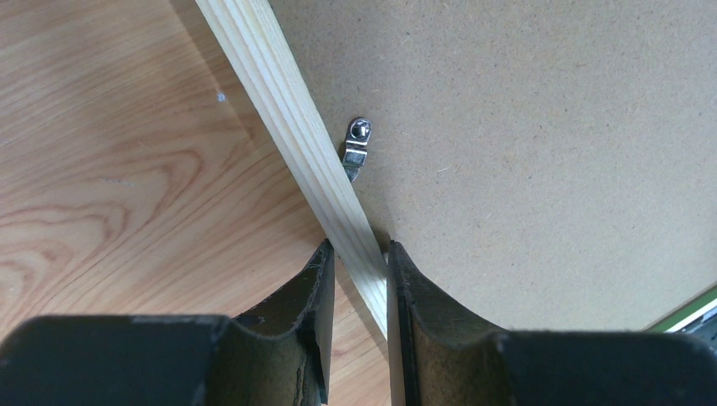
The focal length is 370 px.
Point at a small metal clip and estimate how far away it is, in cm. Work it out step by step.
Location: (359, 127)
Opposite edges: (350, 179), (361, 117)
Size in the image = √((361 - 350)² + (179 - 117)²) = 63 px
Physical size ≈ 2.2 cm
Depth = focal length × physical size / size in the image = 370 × 2.2 / 63 = 12.9 cm
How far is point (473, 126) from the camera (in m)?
0.14
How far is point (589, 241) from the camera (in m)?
0.21
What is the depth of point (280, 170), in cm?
13.0
